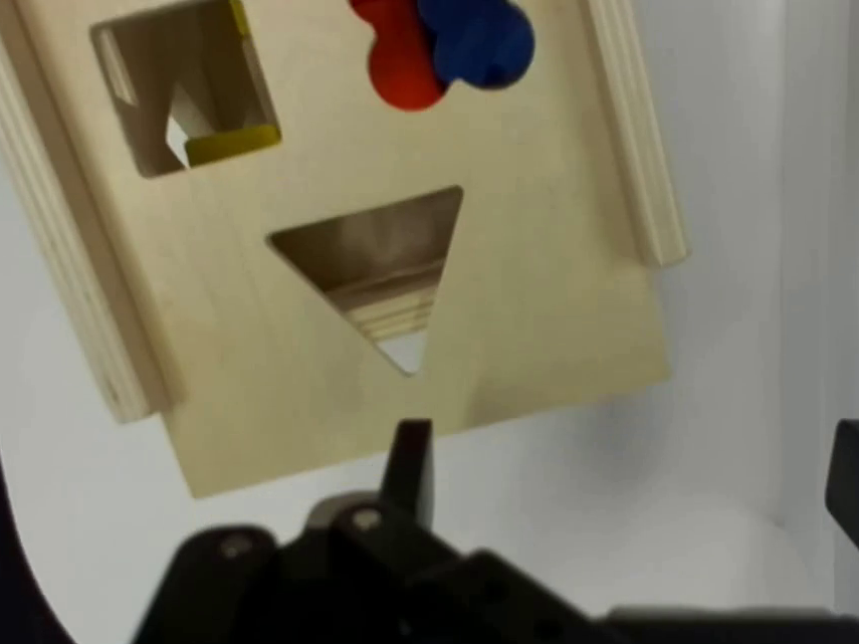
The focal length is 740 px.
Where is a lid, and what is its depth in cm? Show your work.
Position in the image: (557, 333)
Endpoints: (45, 258), (653, 112)
Size in the image = √((653 - 45)² + (258 - 112)²) = 625 px
Real size ≈ 13.9 cm
Depth = focal length · real size / size in the image = 740 · 13.9 / 625 = 16.5 cm
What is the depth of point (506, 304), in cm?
18.1
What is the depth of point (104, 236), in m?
0.17
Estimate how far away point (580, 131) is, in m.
0.17
